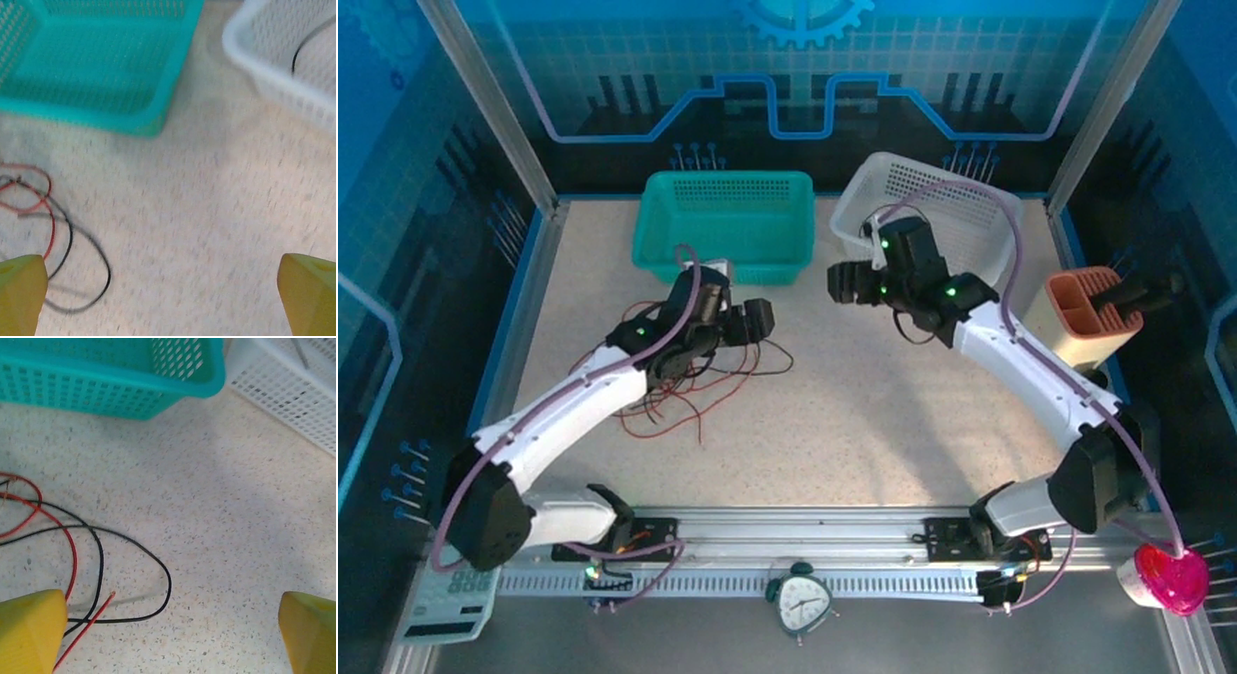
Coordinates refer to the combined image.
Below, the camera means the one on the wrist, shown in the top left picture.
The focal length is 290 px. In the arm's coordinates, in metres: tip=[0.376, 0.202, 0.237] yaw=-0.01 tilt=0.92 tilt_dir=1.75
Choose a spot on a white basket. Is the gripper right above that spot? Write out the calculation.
White basket: at (303, 94)
Spot straight below the gripper: (214, 287)
Gap right in the picture ~ 0.093 m
Gap up in the picture ~ 0.140 m
Picture right, in the arm's axes = (cos(yaw), sin(yaw)) = (cos(-0.01), sin(-0.01)) = (1.000, -0.010)
Picture up, in the arm's axes = (-sin(yaw), cos(yaw)) = (0.010, 1.000)
Move = gap right * picture right + gap up * picture up = 0.093 * (1.000, -0.010) + 0.140 * (0.010, 1.000) = (0.094, 0.139) m
Target = tip + move = (0.376, 0.202) + (0.094, 0.139) = (0.470, 0.341) m
Length of the move = sqrt(0.094**2 + 0.139**2) = 0.168 m
Lined up (within 0.02 m)? 0.168 >= 0.02, so no
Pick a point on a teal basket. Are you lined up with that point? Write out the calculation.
Teal basket: at (84, 57)
Spot straight below the gripper: (214, 287)
Gap right in the picture ~ -0.172 m
Gap up in the picture ~ 0.336 m
Picture right, in the arm's axes = (cos(yaw), sin(yaw)) = (cos(-0.01), sin(-0.01)) = (1.000, -0.010)
Picture up, in the arm's axes = (-sin(yaw), cos(yaw)) = (0.010, 1.000)
Move = gap right * picture right + gap up * picture up = -0.172 * (1.000, -0.010) + 0.336 * (0.010, 1.000) = (-0.169, 0.338) m
Target = tip + move = (0.376, 0.202) + (-0.169, 0.338) = (0.207, 0.540) m
Length of the move = sqrt((-0.169)**2 + 0.338**2) = 0.378 m
Lined up (within 0.02 m)? 0.378 >= 0.02, so no
